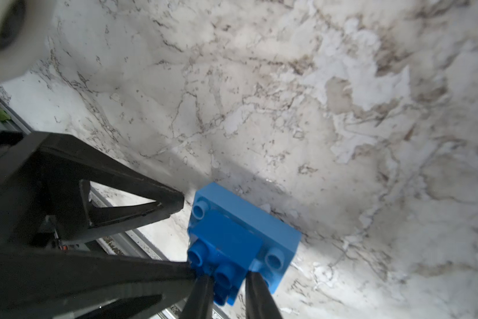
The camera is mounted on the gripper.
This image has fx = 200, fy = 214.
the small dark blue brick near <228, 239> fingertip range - 21 millimeters
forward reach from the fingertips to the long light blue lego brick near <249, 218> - 22 millimeters
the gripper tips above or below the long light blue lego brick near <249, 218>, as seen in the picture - below
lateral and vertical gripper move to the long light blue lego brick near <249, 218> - right 12 millimeters and up 21 millimeters
